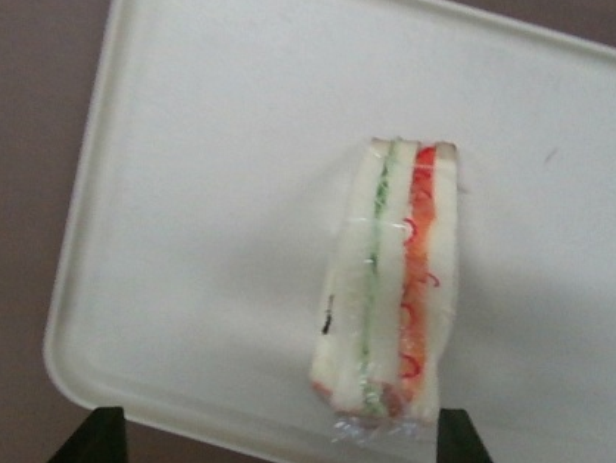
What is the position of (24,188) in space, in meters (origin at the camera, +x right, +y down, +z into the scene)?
(-0.161, -0.025, 0.329)

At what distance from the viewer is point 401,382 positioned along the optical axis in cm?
26.8

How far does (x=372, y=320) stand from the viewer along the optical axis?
270 mm

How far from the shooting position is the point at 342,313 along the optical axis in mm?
274

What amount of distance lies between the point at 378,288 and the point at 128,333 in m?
0.153

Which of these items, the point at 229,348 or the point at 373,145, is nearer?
the point at 373,145

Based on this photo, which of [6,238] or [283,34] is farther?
[6,238]

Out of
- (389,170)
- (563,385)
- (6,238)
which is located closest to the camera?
(389,170)

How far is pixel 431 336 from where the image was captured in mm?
269

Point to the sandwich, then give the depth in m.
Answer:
(386,294), 0.269 m

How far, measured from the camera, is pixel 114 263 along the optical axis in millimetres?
326

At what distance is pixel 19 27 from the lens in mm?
316

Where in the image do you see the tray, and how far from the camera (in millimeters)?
(193, 98), 309 millimeters

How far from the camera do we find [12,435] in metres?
0.352

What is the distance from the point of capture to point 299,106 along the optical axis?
0.305 metres

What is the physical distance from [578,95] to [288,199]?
161 mm

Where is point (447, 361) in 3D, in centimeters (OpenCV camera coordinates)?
(7.8, 7.3, 31.6)

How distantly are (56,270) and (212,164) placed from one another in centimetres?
11.3

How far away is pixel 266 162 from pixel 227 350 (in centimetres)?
10.9
